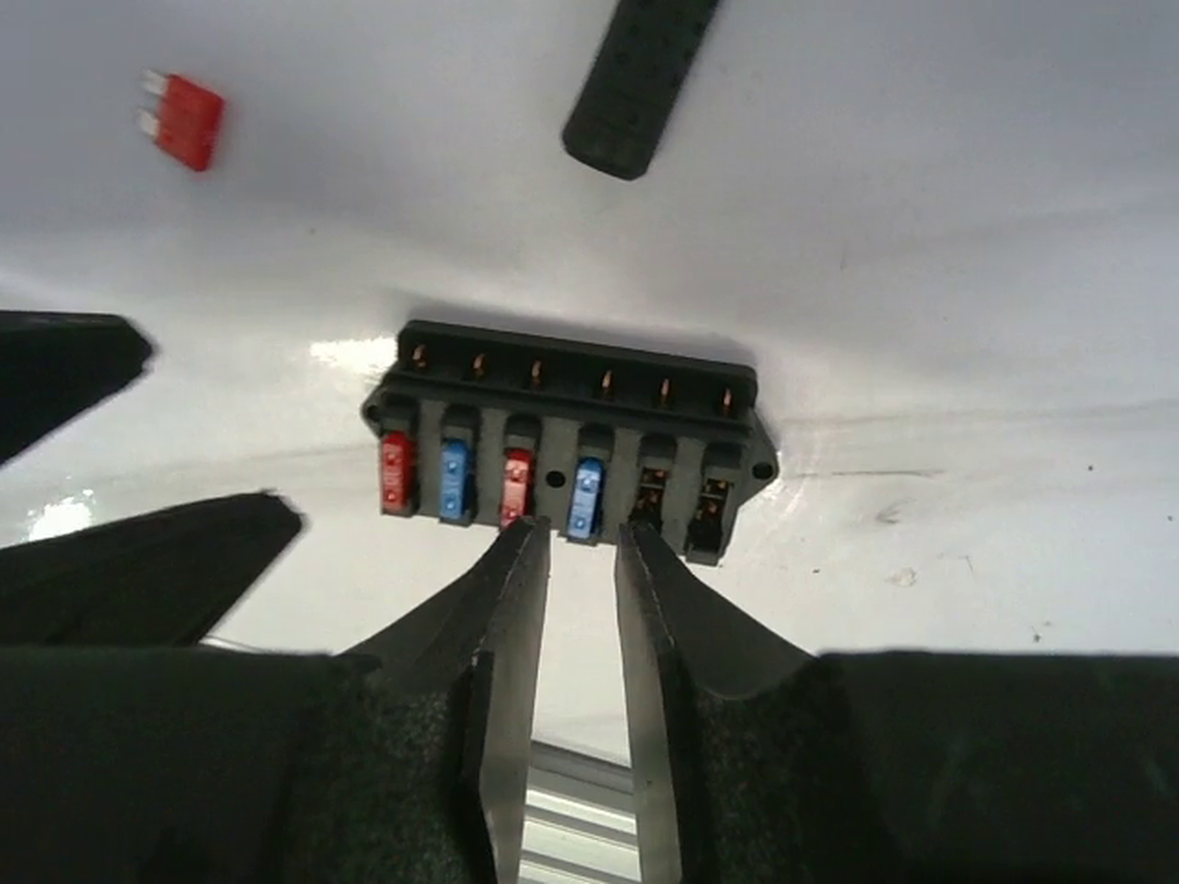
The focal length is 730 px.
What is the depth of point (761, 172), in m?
0.17
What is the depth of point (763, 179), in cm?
16.8
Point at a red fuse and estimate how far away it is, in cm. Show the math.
Position in the image: (186, 124)
Edge pixels: (167, 153), (187, 80)
Size in the image = √((187 − 167)² + (153 − 80)²) = 76 px
Actual size ≈ 1.8 cm
Depth = focal length × actual size ÷ size in the image = 730 × 1.8 ÷ 76 = 17.3 cm
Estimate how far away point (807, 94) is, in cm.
15.8
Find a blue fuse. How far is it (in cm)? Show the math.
Position in the image: (586, 487)
Edge pixels: (579, 539), (592, 459)
Size in the image = √((592 − 579)² + (539 − 459)²) = 81 px
Actual size ≈ 2.0 cm
Depth = focal length × actual size ÷ size in the image = 730 × 2.0 ÷ 81 = 18.0 cm
